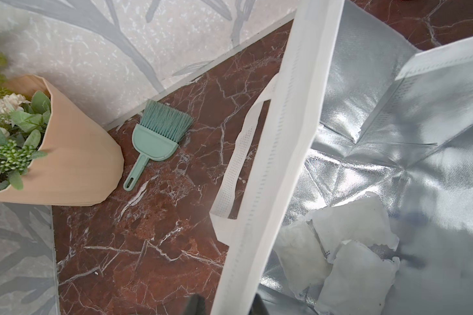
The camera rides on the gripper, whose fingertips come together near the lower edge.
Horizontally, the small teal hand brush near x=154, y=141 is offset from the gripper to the left.
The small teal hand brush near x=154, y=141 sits forty-seven centimetres from the camera.
